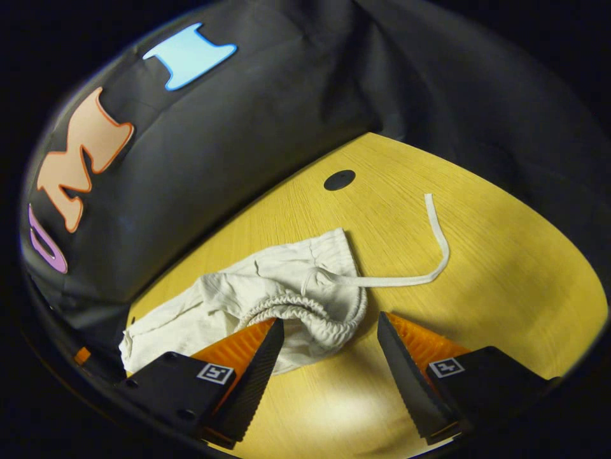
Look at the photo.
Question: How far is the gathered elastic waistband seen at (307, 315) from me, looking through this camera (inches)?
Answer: 5.3 in.

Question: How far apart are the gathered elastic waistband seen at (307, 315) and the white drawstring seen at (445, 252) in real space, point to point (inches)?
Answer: 5.4 in.

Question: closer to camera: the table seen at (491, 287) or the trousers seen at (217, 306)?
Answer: The table.

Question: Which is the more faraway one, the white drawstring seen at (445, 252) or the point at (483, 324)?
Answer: The white drawstring seen at (445, 252).

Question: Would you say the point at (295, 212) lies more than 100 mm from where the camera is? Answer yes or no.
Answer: Yes.

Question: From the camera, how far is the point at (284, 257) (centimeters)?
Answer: 25.1 cm.

